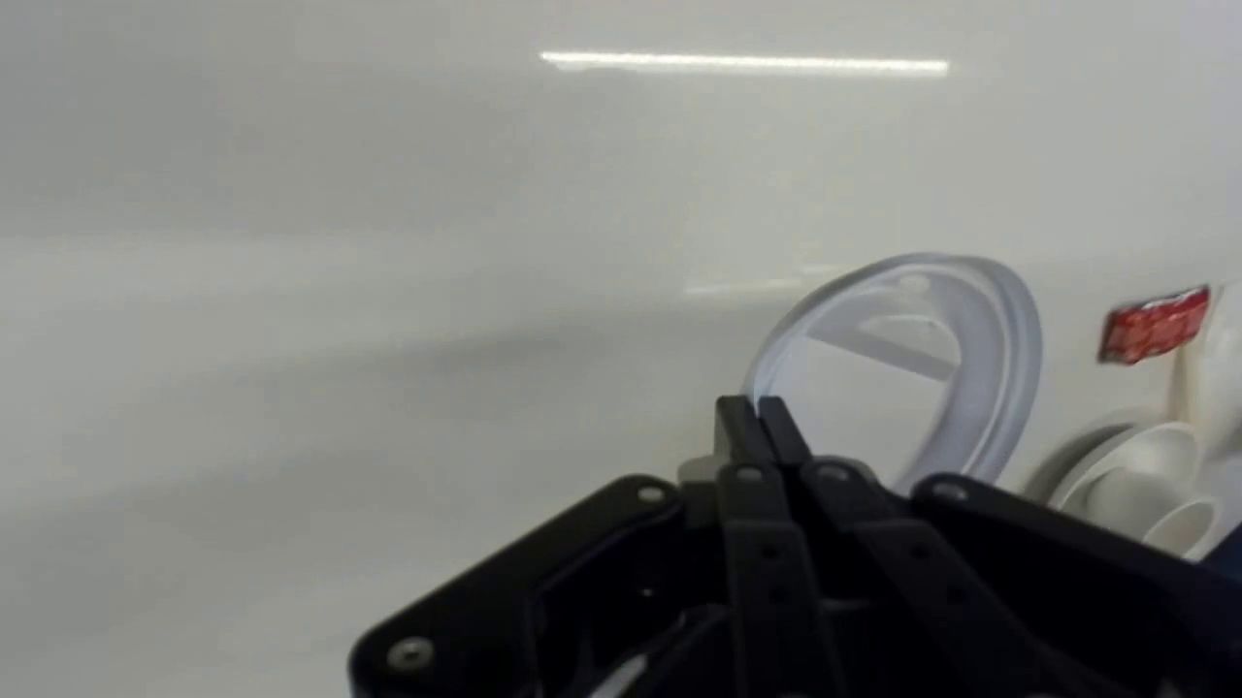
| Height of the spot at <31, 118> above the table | 0.0 centimetres |
